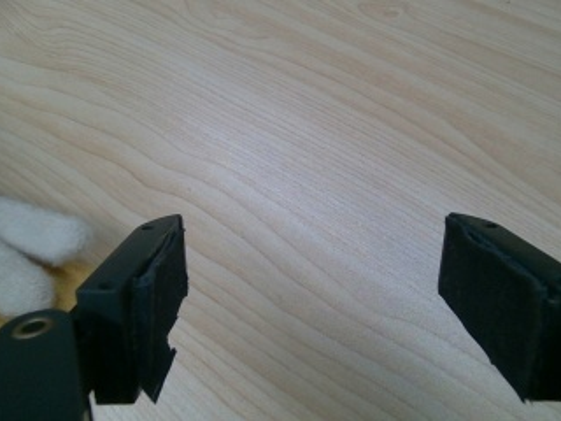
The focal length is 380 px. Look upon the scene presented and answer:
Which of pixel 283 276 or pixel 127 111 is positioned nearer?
pixel 283 276

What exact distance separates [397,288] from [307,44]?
6.49 inches

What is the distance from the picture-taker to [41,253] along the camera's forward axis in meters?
0.169

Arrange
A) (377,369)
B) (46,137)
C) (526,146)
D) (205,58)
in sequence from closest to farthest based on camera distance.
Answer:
(377,369)
(526,146)
(46,137)
(205,58)

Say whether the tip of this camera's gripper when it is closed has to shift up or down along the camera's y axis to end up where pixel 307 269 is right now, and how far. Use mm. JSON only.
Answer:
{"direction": "down", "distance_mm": 21}

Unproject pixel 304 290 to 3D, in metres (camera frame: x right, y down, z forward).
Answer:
(0.011, 0.036, 0.174)

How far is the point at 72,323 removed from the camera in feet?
0.210

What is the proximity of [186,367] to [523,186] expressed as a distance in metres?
0.183

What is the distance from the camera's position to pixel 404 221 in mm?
186

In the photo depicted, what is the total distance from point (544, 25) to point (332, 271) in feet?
0.704

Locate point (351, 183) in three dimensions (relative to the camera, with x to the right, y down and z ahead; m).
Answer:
(0.037, -0.014, 0.198)

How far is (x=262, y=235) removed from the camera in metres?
0.187

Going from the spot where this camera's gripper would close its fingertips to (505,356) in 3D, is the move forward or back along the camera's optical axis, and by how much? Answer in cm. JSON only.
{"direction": "back", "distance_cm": 3.6}

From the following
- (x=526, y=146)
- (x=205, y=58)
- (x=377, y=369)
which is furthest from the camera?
(x=205, y=58)

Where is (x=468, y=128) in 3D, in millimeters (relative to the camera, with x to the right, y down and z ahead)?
(104, -45, 209)

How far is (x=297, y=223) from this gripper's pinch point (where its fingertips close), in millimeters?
77

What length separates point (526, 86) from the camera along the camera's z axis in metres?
0.220

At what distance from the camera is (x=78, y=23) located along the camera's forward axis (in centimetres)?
27.2

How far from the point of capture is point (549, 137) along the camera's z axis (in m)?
0.203

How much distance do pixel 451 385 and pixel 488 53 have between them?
194 mm

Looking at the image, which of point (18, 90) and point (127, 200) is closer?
point (127, 200)

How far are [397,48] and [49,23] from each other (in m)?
0.246

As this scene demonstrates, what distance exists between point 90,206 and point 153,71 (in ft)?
0.326

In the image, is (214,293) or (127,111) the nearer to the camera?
(214,293)

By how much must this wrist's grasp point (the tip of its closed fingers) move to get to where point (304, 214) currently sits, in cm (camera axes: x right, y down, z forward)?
(0.3, -0.4, 7.9)

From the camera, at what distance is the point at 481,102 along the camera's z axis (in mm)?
216

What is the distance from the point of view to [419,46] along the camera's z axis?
0.239 m
